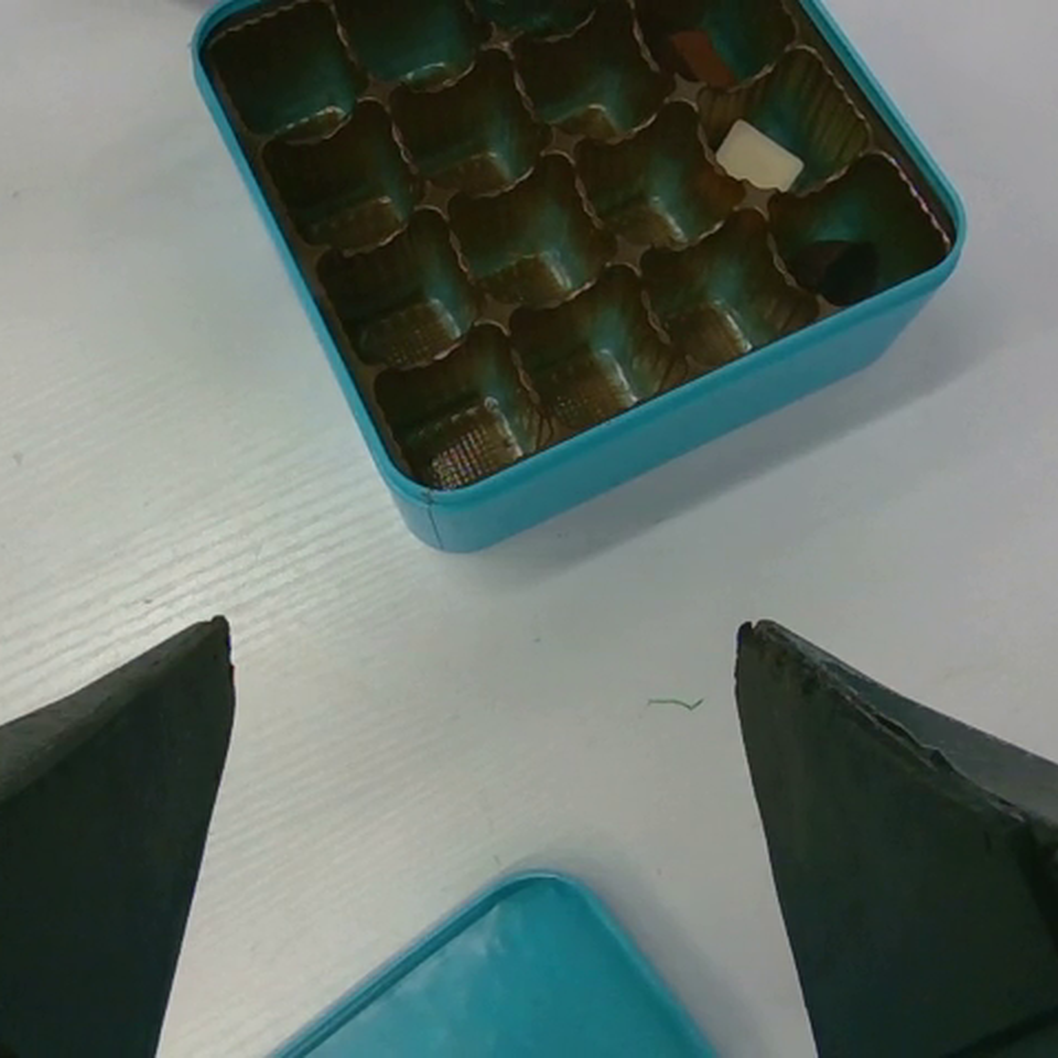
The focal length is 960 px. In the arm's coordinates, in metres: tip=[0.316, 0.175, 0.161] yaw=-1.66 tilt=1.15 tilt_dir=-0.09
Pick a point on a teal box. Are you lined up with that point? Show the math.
Teal box: pixel (583, 298)
Spot straight below the gripper: (491, 715)
Offset right in the image ~ 0.028 m
Offset up in the image ~ 0.121 m
Image right, in the arm's axes = (cos(yaw), sin(yaw)) = (cos(-1.66), sin(-1.66)) = (-0.089, -0.996)
Image up, in the arm's axes = (-sin(yaw), cos(yaw)) = (0.996, -0.089)
Move = offset right * image right + offset up * image up = 0.028 * (-0.089, -0.996) + 0.121 * (0.996, -0.089) = (0.118, -0.039) m
Target = tip + move = (0.316, 0.175) + (0.118, -0.039) = (0.434, 0.136) m
Length of the move = sqrt(0.118**2 + (-0.039)**2) = 0.124 m
Lined up (within 0.02 m)? 0.124 >= 0.02, so no
